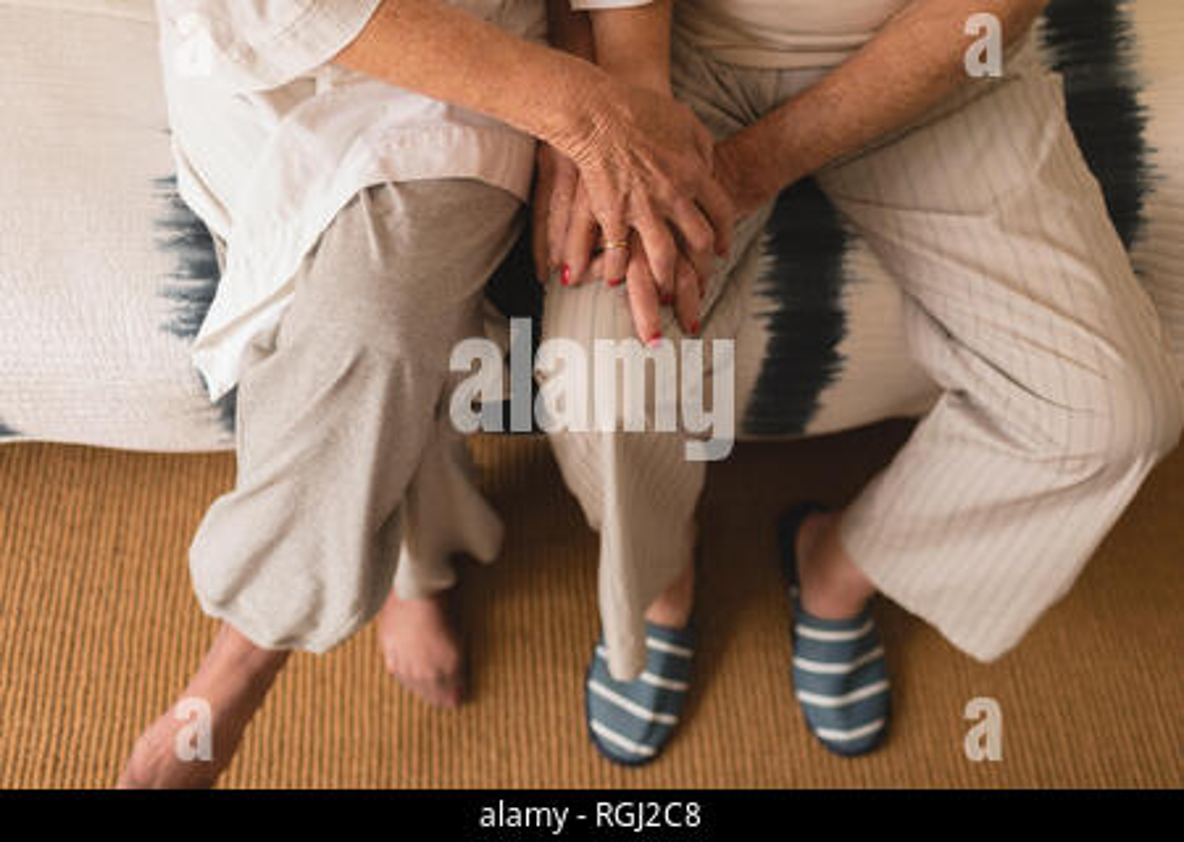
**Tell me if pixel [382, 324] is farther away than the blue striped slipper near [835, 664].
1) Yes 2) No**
2)

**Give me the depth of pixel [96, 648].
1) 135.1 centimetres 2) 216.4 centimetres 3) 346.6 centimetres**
1)

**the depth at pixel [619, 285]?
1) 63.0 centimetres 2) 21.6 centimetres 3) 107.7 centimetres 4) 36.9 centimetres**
3)

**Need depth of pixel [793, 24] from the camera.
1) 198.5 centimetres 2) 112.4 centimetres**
2)

